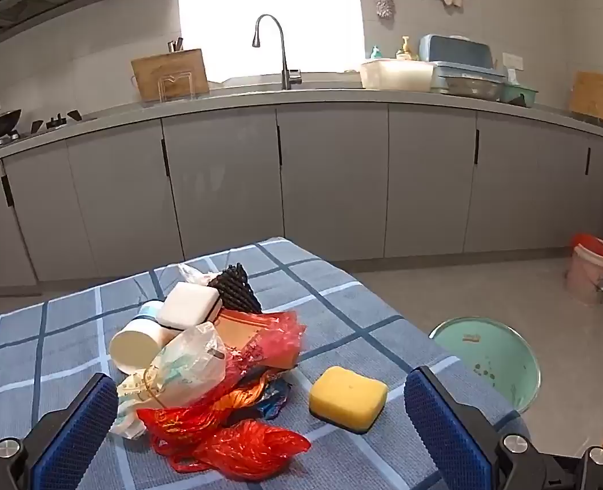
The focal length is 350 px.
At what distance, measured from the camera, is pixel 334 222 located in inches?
55.46

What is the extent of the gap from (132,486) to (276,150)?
118.2 centimetres

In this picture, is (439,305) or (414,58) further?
(414,58)

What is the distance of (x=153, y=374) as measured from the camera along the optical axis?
0.260 meters

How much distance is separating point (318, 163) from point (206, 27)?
97.4cm

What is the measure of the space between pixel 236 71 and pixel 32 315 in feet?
5.022

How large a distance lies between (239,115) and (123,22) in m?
1.018

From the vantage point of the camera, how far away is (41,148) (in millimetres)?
1135

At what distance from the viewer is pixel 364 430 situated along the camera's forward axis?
291 mm

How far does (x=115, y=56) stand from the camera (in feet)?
4.885

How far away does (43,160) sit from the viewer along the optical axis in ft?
3.794

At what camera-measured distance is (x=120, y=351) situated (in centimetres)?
35.1

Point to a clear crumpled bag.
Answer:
(188,367)

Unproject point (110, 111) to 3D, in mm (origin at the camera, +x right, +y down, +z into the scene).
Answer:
(-981, -729, 1574)

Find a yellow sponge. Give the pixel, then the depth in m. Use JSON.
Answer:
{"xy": [348, 397], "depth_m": 0.306}

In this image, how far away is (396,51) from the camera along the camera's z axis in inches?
64.18

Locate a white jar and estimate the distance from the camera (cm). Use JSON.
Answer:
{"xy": [136, 342], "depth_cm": 34.7}

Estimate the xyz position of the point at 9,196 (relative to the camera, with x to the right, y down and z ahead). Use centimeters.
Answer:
(-130.2, -25.6, 118.5)

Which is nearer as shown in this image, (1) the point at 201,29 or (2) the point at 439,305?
(2) the point at 439,305

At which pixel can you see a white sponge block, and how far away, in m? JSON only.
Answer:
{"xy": [189, 306], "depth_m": 0.353}
